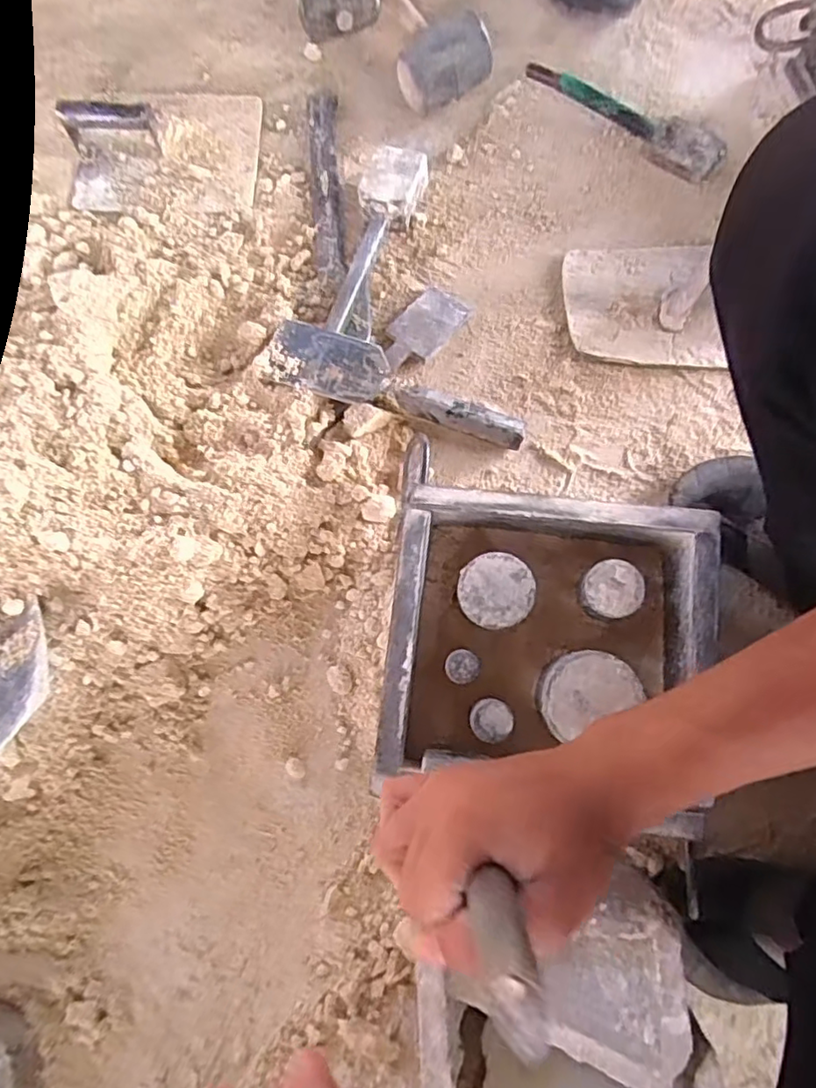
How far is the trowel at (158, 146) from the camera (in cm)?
67.2
